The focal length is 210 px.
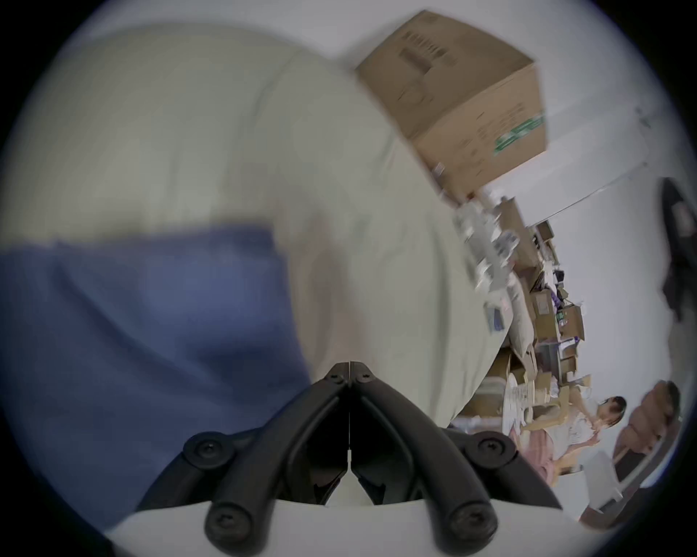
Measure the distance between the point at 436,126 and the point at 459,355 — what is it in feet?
1.861

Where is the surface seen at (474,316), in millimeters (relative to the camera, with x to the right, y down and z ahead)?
(247, 73, 355)

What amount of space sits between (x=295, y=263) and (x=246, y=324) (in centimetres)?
6.0

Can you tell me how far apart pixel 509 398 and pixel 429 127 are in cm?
84.7

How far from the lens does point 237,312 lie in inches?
4.59

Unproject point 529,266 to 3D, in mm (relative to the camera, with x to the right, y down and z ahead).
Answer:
(1157, -81, 987)

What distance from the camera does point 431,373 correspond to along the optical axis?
219 millimetres

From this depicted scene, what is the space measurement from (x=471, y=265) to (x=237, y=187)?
495 millimetres

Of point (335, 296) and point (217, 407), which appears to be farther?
point (335, 296)

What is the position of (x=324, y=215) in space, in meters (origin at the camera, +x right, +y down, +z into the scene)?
(-0.023, -0.061, 0.190)

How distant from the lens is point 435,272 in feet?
0.974

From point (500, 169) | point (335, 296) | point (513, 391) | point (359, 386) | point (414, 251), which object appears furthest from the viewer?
point (500, 169)

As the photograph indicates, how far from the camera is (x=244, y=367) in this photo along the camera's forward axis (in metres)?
0.108

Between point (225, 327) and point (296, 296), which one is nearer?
point (225, 327)

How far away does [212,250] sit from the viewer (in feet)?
0.382

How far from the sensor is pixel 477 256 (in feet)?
1.585

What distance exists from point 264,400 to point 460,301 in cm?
33.7

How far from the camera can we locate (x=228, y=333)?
0.109 m

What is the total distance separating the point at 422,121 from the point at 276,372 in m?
0.662

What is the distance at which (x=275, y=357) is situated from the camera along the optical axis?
12.3 cm

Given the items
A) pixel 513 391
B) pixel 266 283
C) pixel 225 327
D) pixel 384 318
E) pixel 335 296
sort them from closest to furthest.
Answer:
pixel 225 327 < pixel 266 283 < pixel 335 296 < pixel 384 318 < pixel 513 391

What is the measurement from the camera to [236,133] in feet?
0.495

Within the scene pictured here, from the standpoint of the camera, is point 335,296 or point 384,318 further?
point 384,318
